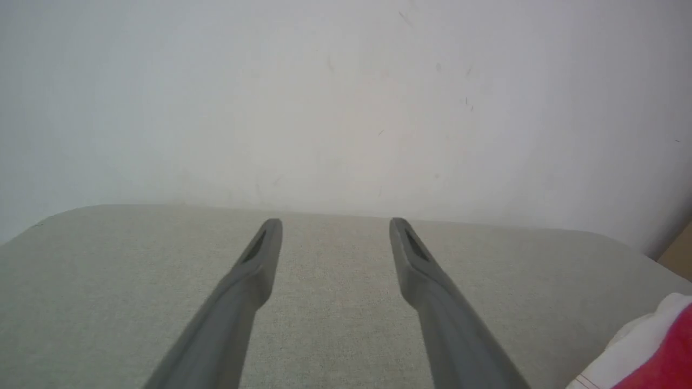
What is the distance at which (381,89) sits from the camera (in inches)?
19.30

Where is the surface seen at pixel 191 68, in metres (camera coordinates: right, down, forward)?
(-0.250, -0.192, 0.427)

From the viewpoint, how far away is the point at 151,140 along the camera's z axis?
47.0 cm

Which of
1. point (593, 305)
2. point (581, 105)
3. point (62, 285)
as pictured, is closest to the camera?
point (62, 285)

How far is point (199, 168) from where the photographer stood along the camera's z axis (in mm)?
507

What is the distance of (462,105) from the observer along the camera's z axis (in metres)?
0.529

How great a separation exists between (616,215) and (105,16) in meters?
1.269

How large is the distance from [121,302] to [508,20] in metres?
0.678

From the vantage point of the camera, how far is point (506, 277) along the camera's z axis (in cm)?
33.0

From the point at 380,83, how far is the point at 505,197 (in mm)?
433

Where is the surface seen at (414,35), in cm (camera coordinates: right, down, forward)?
(11.8, -25.9, 45.5)

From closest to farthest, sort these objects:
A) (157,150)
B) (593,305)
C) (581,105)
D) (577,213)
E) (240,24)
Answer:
(593,305) < (240,24) < (157,150) < (581,105) < (577,213)

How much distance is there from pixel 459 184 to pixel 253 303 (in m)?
0.616

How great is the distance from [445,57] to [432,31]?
0.052m

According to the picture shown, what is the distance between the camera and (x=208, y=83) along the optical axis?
0.441 meters

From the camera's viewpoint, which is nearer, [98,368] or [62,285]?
[98,368]

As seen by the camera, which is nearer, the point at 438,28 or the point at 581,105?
the point at 438,28

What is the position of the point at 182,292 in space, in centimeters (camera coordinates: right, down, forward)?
(-15.6, 10.1, 25.1)

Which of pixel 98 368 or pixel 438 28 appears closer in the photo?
pixel 98 368

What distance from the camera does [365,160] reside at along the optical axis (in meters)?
0.552

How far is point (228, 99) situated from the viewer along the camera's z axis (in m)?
0.458

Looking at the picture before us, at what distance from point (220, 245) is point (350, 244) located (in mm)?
162

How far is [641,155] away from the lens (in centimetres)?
67.1
